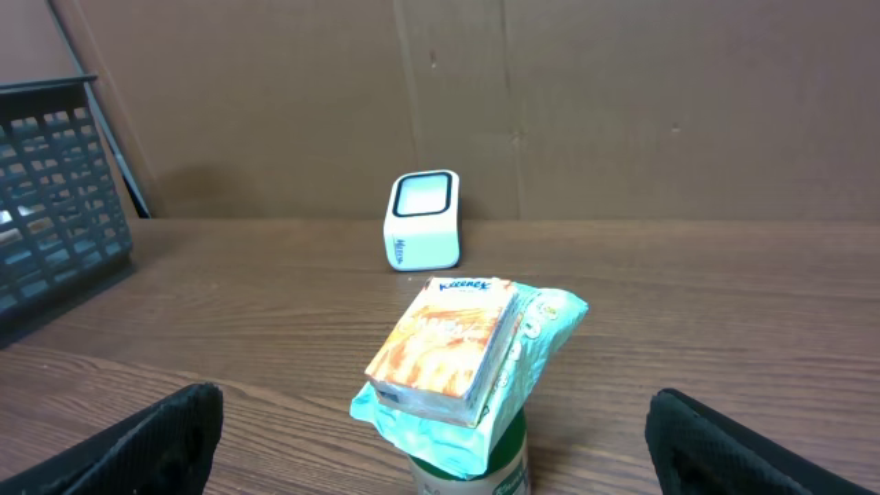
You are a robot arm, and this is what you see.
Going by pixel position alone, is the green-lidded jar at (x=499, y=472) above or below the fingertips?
Below
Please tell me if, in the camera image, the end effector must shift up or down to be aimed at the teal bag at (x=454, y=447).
Down
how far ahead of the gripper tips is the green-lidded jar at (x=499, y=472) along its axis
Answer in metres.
About 0.077 m
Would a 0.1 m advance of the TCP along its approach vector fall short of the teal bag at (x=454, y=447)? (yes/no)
No
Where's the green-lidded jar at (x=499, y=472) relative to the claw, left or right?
Right
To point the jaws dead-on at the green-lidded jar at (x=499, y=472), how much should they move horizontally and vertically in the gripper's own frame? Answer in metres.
0.030 m to the right / 0.116 m down
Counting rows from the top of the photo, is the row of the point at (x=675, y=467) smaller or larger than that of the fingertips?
Larger
